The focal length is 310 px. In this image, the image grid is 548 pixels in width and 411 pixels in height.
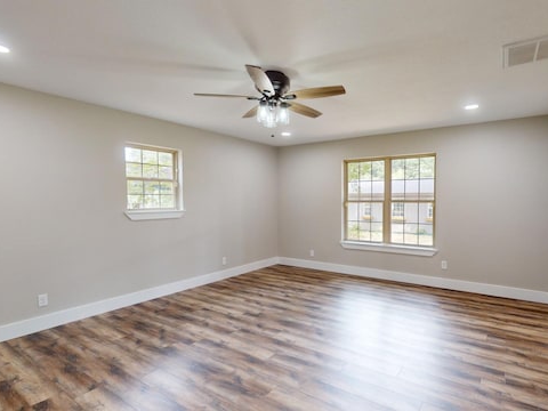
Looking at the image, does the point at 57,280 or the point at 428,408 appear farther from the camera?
the point at 57,280

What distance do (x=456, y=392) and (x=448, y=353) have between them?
22.5 inches

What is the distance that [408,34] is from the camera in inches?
78.1

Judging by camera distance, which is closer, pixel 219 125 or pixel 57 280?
pixel 57 280

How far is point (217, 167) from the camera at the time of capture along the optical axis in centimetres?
530

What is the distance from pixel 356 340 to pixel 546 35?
2.86 m

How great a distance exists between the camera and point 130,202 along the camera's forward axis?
4.30 meters

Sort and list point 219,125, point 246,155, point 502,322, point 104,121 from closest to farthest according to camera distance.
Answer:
1. point 502,322
2. point 104,121
3. point 219,125
4. point 246,155

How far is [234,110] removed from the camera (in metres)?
3.83

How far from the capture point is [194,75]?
112 inches

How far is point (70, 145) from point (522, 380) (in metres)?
4.84

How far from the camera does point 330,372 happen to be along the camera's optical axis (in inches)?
95.0

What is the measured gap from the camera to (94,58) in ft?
8.51

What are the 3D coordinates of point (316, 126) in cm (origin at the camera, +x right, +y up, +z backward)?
(66, 118, -455)

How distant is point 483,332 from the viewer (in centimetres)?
293

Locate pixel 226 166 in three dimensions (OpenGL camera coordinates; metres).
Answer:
(-0.79, 0.68, -5.46)

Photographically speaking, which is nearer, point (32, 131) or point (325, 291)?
point (32, 131)

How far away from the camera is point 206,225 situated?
516 cm

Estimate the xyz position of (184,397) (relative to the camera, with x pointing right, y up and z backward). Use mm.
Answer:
(-615, -1349, -2237)

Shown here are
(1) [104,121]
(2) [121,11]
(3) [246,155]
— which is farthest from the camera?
(3) [246,155]

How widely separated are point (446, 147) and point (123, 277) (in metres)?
4.90

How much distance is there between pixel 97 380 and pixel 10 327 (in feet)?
4.94

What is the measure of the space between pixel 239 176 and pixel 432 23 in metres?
4.23
